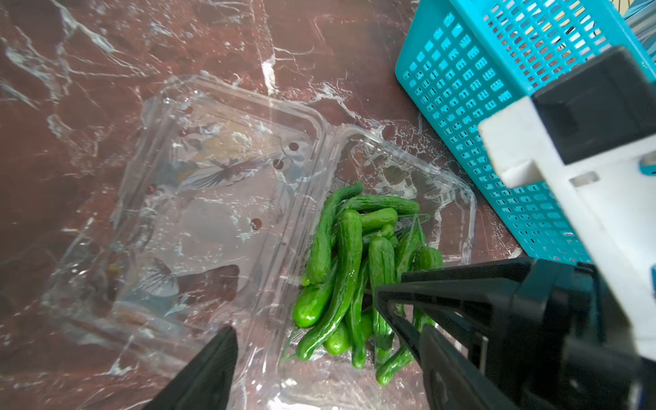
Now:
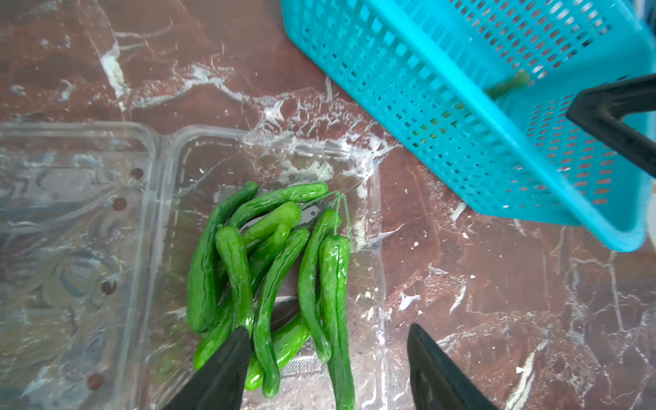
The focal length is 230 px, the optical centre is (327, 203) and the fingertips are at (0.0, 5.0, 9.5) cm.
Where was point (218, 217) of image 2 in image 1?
[336, 200]
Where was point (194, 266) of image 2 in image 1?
[320, 229]
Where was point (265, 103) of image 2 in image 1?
[371, 124]
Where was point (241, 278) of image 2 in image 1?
[357, 254]
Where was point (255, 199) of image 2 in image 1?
[363, 197]
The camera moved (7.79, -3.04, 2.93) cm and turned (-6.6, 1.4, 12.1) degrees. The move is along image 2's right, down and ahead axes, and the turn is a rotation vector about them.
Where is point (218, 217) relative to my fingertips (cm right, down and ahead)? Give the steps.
Match in image 1: (336, 200)
Lens distortion: small
Corrected for the turn = (336, 200) rotated by (6.6, -1.4, -12.1) degrees = (327, 172)
Disparity in x = 327 - 218 = 109 px
Pixels from centre = 327 - 327 = 0 px
Depth = (focal length * move right - pixels from centre * move ahead) / disparity = (230 * 7.79 - 0 * 2.93) / 109 = (1791.7 - 0) / 109 = 1791.7 / 109 = 16.4 cm
Right of the camera = (x - centre x) * depth / focal length = (218 - 327) * 16.4 / 230 = -7.8 cm
Down from the camera = (y - centre y) * depth / focal length = (217 - 203) * 16.4 / 230 = 1.0 cm
Offset = (right, down, depth) - fingertips = (-7.8, 1.0, 16.4) - (0.0, 5.0, 9.5) = (-7.8, -4.0, 6.9) cm
Would closing now pinch that exact spot? no
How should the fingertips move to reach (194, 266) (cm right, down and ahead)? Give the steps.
Match in image 1: (320, 229)
Lens distortion: small
Corrected for the turn = (320, 229) rotated by (6.6, -1.4, -12.1) degrees = (317, 204)
Disparity in x = 317 - 194 = 123 px
Pixels from centre = 317 - 327 = -10 px
Depth = (focal length * move right - pixels from centre * move ahead) / disparity = (230 * 7.79 - (-10) * 2.93) / 123 = (1791.7 - (-29.3)) / 123 = 1821 / 123 = 14.8 cm
Right of the camera ≈ -8.5 cm
Down from the camera ≈ 3.8 cm
Offset = (right, down, depth) - fingertips = (-8.5, 3.8, 14.8) - (0.0, 5.0, 9.5) = (-8.5, -1.2, 5.3) cm
Would closing now pinch that exact spot? no
